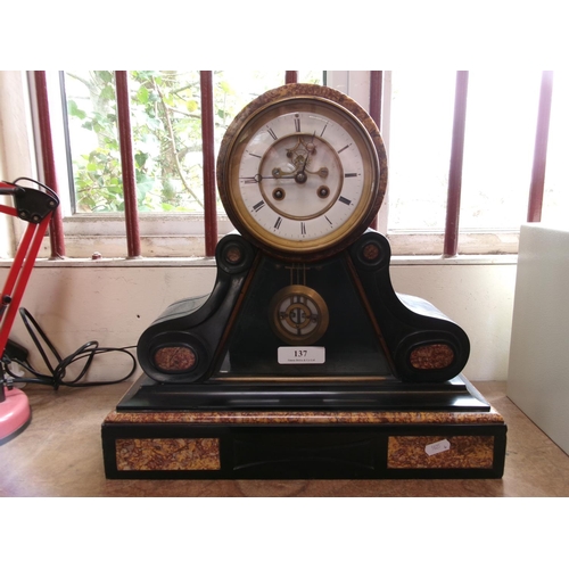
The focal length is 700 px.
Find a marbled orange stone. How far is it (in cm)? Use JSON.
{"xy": [444, 459], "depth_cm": 72.5}
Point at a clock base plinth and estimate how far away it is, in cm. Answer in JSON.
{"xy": [310, 438], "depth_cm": 72.1}
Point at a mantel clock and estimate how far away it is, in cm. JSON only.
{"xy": [304, 327], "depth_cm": 76.2}
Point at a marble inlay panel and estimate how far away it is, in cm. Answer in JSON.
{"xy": [316, 417], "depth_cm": 71.8}
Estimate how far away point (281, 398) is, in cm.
73.7
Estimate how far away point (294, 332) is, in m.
0.76
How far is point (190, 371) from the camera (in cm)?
76.2
